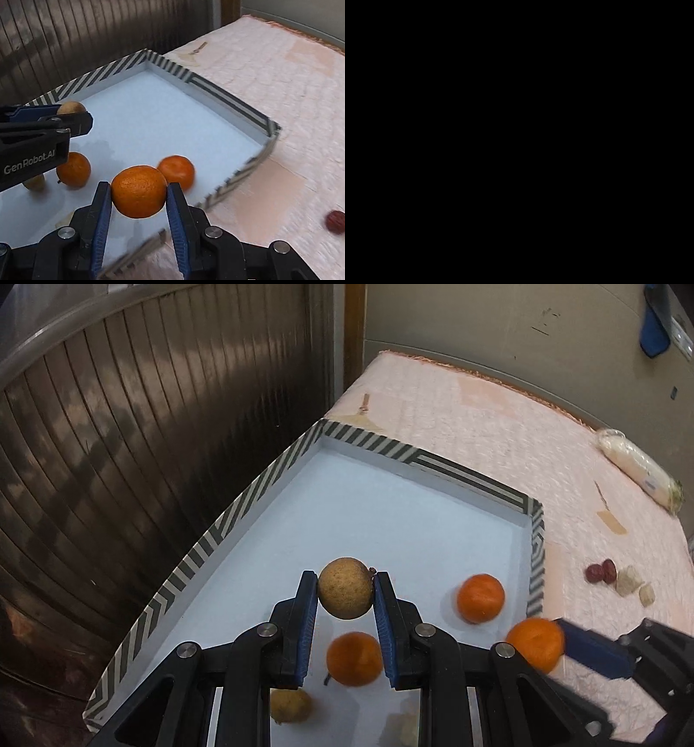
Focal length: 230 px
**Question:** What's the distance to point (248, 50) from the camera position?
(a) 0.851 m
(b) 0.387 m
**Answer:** (b)

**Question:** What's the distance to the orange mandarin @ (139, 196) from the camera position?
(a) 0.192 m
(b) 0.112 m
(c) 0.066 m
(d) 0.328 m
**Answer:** (b)

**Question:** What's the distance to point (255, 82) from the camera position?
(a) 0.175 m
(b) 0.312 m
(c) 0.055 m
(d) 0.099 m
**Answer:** (b)

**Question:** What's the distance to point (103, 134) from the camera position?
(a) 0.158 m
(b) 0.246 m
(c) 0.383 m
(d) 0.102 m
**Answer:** (b)

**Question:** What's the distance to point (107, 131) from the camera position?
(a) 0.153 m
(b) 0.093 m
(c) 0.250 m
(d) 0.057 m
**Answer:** (c)

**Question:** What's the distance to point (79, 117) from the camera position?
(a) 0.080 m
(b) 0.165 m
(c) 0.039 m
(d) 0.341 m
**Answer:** (b)

